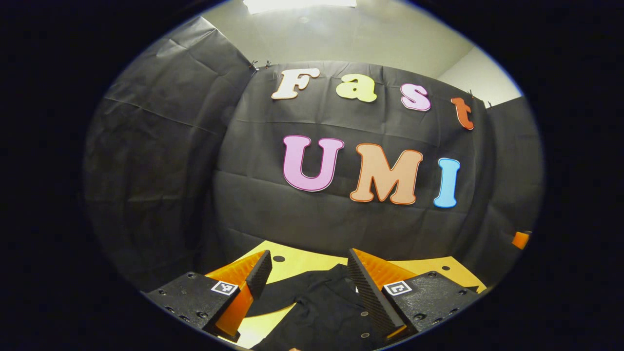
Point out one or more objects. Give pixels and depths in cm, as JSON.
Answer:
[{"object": "yellow worktop", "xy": [297, 260], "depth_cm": 56.8}]

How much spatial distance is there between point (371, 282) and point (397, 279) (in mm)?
19

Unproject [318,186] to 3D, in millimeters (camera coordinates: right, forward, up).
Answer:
(31, 721, -49)

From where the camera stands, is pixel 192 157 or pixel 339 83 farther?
pixel 339 83

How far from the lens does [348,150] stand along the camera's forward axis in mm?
700

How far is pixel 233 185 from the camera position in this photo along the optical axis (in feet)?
2.630

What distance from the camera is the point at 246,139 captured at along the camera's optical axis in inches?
33.41

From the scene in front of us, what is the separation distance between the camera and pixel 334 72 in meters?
0.764

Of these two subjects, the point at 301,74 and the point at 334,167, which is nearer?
the point at 334,167

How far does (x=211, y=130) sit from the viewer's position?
730 millimetres

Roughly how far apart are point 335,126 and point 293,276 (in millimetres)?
769

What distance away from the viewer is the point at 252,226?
76.1 centimetres

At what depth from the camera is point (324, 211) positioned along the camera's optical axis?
702 millimetres

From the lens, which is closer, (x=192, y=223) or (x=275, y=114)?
(x=192, y=223)

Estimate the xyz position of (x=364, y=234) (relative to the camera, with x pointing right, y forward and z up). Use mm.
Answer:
(250, 653, -307)

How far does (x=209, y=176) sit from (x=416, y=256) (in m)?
1.248

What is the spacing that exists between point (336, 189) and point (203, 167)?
72.8 cm

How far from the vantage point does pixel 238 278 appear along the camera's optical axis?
77mm
